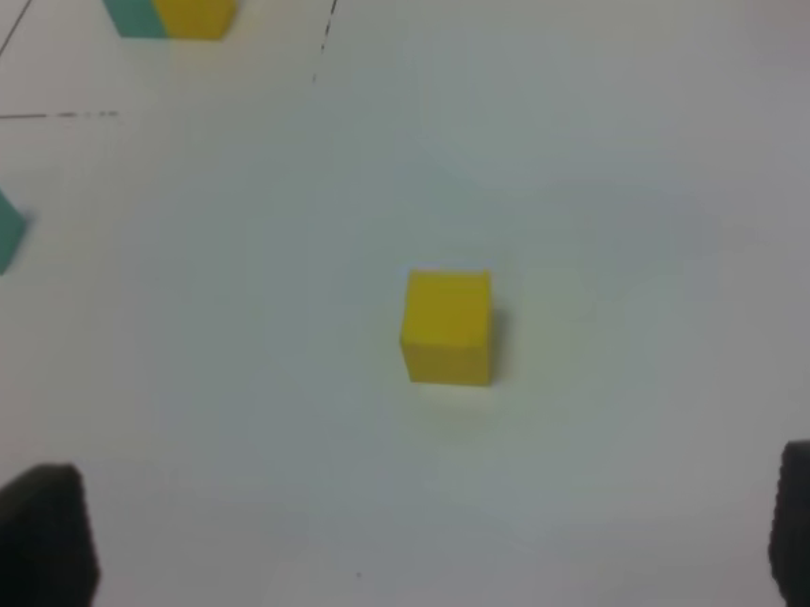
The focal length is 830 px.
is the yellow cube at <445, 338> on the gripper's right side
yes
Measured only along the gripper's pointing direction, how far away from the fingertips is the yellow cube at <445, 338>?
236 millimeters
